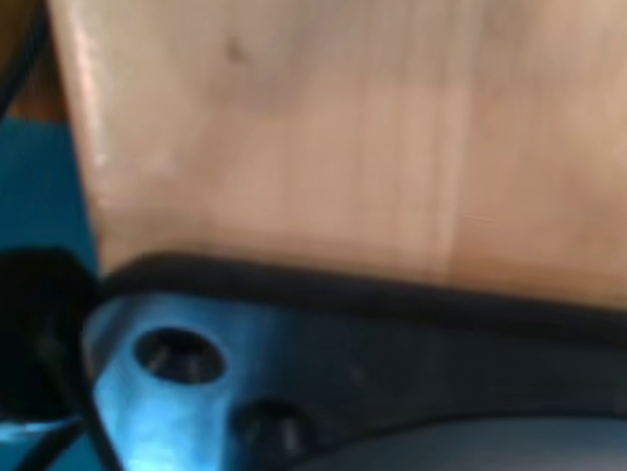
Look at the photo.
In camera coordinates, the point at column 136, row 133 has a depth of 12.1 centimetres.
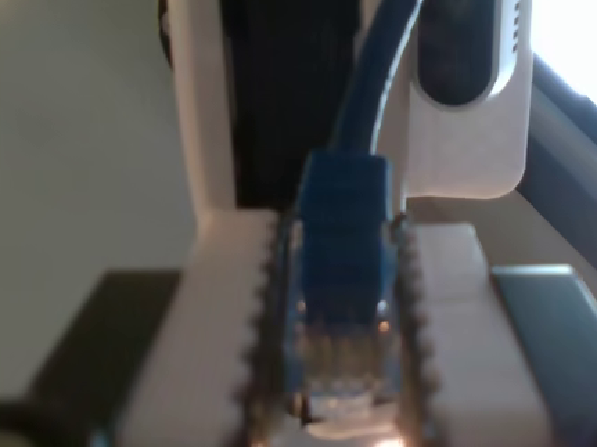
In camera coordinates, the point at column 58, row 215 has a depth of 254.9 centimetres.
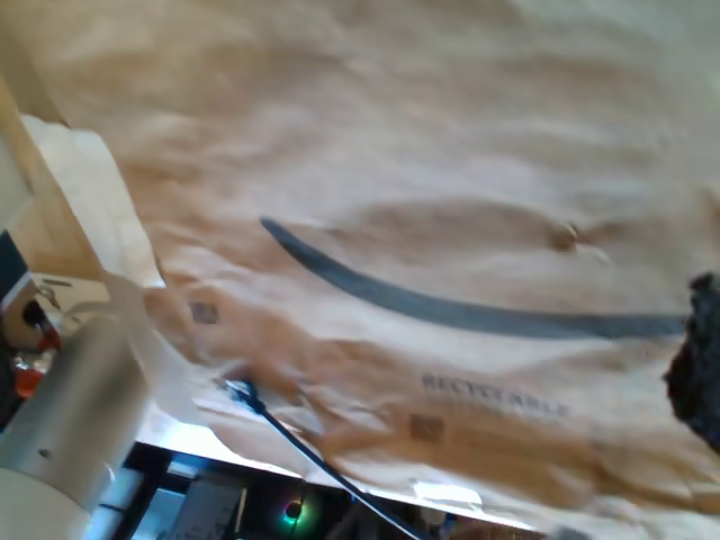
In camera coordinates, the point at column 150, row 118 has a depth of 33.2 centimetres.
